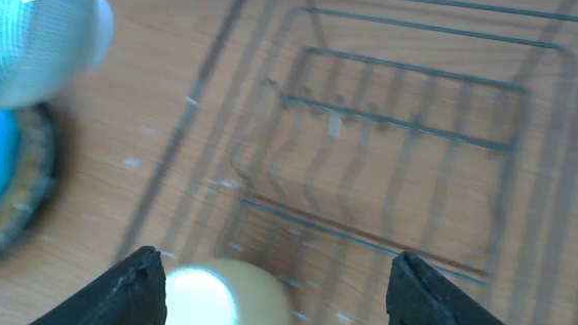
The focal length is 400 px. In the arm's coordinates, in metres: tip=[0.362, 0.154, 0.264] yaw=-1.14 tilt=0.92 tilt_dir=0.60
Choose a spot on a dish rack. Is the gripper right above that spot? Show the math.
Dish rack: at (390, 103)
Going straight down, the gripper lands at: (350, 292)
Error right in the picture: about 0.050 m
Error up in the picture: about 0.163 m
Picture right, in the arm's axes = (cos(yaw), sin(yaw)) = (cos(-1.14), sin(-1.14)) = (0.418, -0.909)
Picture up, in the arm's axes = (-sin(yaw), cos(yaw)) = (0.909, 0.418)
Move = error right * picture right + error up * picture up = 0.050 * (0.418, -0.909) + 0.163 * (0.909, 0.418) = (0.169, 0.023) m
New position = tip + move = (0.362, 0.154) + (0.169, 0.023) = (0.531, 0.177) m
Length of the move = sqrt(0.169^2 + 0.023^2) = 0.171 m
Lined up (within 0.02 m)? 0.171 >= 0.02, so no
